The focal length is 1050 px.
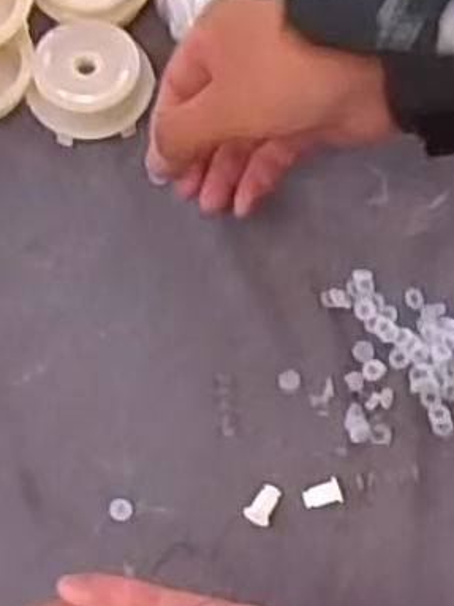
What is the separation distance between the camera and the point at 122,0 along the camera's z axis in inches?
19.96

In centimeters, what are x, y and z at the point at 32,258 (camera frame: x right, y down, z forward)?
(-8.7, -1.9, 47.7)

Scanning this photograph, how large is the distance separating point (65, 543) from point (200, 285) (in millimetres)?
130

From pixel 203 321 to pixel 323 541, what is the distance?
0.367 ft

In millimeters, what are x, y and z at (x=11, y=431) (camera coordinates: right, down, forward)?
(-91, 54, 442)

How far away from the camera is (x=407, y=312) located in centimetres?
46.8

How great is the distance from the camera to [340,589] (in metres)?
0.419

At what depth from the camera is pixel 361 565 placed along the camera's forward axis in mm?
423

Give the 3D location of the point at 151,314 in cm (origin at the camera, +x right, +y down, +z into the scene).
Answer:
(-3.4, 0.6, 47.0)

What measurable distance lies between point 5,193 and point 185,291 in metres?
0.095

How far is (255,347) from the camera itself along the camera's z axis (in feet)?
1.527

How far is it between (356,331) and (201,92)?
12.1 cm

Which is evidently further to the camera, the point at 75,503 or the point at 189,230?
the point at 189,230

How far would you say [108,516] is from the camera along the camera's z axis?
0.429 metres

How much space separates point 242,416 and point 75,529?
86mm

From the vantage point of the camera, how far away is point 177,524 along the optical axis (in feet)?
1.408

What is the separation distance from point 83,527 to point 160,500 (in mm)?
34

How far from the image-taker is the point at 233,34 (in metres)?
0.437

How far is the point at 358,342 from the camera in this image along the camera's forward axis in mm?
465
